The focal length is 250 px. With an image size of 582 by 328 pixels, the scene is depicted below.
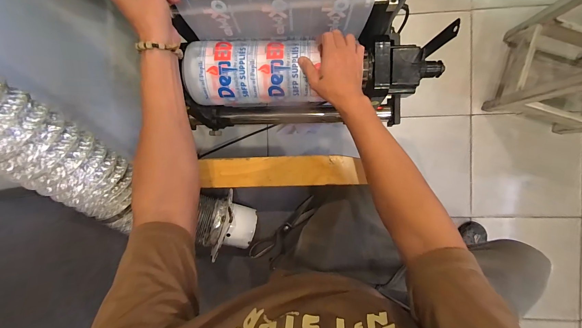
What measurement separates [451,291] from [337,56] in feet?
1.202

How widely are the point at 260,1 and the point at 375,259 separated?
536 mm

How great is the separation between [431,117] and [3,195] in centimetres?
122.0

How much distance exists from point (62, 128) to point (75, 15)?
0.448 m

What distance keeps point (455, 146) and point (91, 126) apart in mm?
1204

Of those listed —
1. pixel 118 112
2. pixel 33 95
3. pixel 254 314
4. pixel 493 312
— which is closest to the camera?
pixel 493 312

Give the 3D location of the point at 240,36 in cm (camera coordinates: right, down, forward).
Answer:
(-10.3, -25.9, 50.7)

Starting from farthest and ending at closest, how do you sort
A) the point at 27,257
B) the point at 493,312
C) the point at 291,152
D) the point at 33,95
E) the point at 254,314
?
1. the point at 291,152
2. the point at 33,95
3. the point at 27,257
4. the point at 254,314
5. the point at 493,312

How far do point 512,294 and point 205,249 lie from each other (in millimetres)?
666

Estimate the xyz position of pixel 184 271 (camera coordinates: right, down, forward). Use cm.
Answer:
(-13.6, 13.8, 31.9)

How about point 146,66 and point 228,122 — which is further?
point 228,122

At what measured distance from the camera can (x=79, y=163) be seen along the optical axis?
353 mm

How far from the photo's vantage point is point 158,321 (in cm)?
25.3

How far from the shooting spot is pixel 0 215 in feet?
1.216

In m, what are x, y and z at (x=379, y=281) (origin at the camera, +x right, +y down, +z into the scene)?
(0.184, 0.242, 0.515)

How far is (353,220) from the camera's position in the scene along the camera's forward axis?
0.568 metres

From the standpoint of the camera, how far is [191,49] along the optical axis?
49.6 centimetres

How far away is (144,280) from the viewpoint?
0.273 meters

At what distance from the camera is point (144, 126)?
1.182 feet

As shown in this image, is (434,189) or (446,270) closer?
(446,270)

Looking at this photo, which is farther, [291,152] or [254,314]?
[291,152]

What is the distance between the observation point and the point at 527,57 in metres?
0.808

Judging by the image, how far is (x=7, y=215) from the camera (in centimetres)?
37.7
